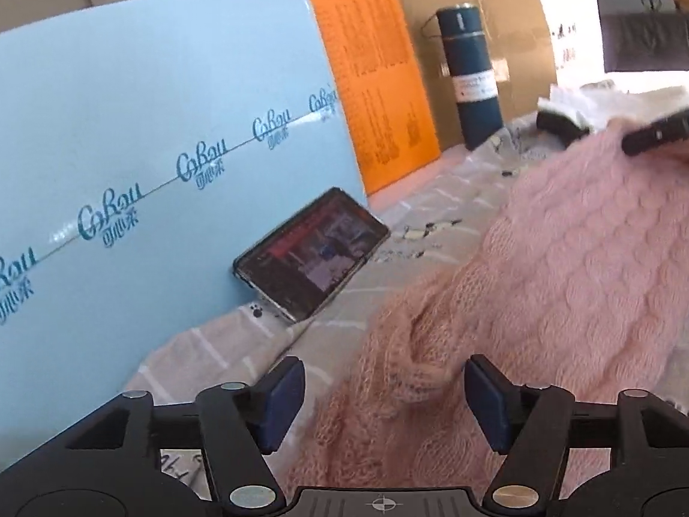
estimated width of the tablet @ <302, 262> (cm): 7.4
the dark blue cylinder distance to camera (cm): 56.2
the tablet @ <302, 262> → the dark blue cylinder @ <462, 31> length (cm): 41.3
